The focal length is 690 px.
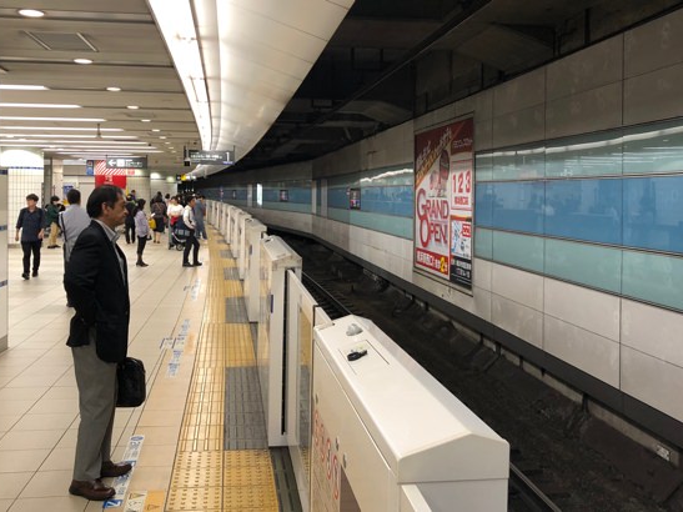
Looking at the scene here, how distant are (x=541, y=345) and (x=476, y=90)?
3881 millimetres

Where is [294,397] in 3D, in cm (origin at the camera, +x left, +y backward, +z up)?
(28, -410, -84)

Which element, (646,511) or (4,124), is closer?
(646,511)

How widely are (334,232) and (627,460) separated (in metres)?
16.6

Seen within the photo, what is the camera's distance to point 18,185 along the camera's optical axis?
64.5 ft

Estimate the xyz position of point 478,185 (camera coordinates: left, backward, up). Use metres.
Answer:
(-1.83, -9.19, 0.94)

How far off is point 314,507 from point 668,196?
3.89 metres

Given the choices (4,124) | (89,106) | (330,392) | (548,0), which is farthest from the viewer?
(4,124)

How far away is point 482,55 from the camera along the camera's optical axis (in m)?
8.38

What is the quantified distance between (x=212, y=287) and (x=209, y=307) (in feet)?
7.01

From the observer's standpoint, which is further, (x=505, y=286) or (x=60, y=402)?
(x=505, y=286)

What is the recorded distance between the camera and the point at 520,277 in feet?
26.0

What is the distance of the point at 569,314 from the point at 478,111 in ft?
11.6

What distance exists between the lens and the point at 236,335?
8.33 metres

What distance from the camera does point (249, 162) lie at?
38.9 m

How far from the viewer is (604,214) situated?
20.1 ft

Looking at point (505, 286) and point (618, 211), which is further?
point (505, 286)

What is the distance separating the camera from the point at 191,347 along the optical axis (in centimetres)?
765

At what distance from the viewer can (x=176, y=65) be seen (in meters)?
7.54

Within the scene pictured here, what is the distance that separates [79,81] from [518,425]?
650 centimetres

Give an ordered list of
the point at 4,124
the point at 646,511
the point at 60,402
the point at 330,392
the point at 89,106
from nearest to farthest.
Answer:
the point at 330,392 < the point at 646,511 < the point at 60,402 < the point at 89,106 < the point at 4,124

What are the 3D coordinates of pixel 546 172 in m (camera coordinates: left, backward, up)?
(-2.18, -7.32, 0.88)

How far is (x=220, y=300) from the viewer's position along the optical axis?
35.9ft
